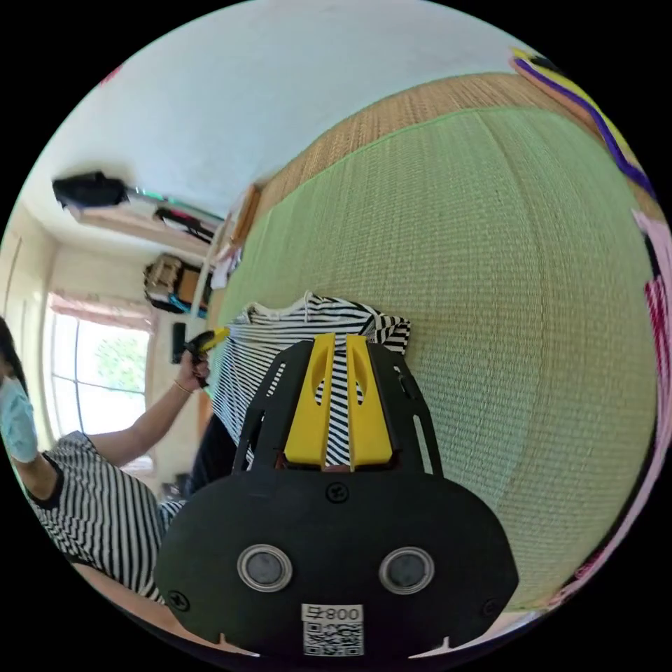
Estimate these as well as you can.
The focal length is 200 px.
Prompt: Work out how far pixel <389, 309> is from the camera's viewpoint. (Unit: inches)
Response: About 11.0 inches.

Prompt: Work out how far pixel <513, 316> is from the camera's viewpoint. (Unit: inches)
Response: About 6.5 inches.

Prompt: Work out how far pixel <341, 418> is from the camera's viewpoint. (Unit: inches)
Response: About 10.7 inches.

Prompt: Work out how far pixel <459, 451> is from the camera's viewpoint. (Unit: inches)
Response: About 7.2 inches.

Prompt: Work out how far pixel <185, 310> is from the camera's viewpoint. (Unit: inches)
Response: About 83.5 inches.

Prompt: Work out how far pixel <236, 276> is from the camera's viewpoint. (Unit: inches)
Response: About 31.9 inches.

